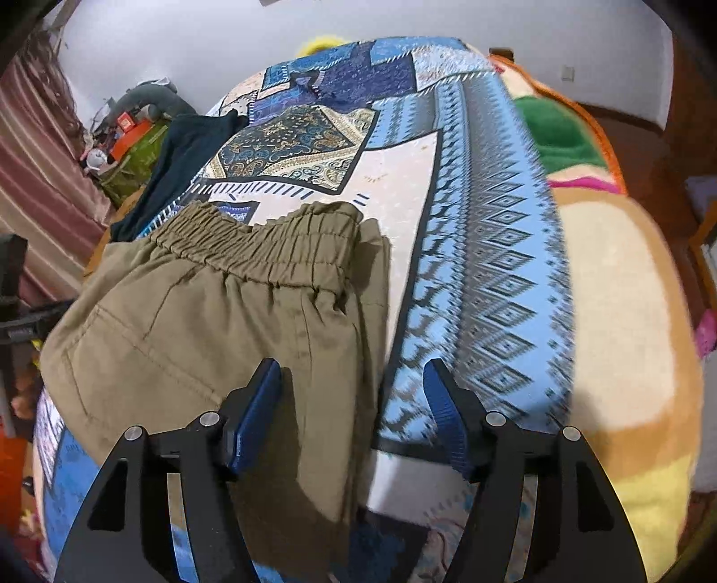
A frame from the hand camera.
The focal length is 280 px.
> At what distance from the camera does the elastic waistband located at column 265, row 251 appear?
~15.6 centimetres
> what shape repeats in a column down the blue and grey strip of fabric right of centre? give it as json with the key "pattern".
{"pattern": "diamonds"}
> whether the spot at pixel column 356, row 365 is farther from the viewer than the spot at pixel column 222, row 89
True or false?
false
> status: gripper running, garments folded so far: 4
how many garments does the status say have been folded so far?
the status says 4 garments have been folded so far.
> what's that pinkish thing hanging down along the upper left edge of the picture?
it's a curtain.
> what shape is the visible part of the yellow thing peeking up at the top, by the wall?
a rounded dome
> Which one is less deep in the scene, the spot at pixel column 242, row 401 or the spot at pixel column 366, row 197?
the spot at pixel column 242, row 401
